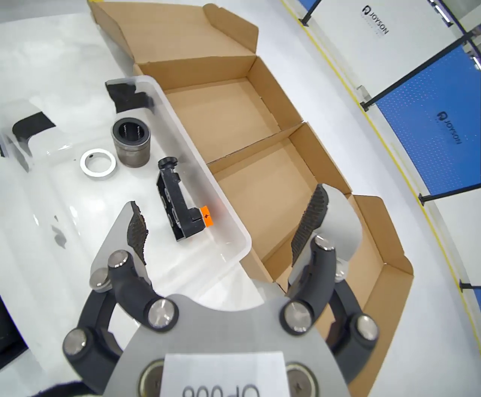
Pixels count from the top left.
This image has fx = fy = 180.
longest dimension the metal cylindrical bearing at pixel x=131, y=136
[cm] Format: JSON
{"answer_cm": 7.7}

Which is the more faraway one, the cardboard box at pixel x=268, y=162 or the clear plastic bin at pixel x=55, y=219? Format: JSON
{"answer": "cardboard box"}

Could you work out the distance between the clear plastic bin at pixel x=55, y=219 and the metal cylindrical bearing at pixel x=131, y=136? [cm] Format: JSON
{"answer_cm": 15.9}

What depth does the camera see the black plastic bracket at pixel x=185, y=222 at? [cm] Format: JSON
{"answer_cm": 25.9}

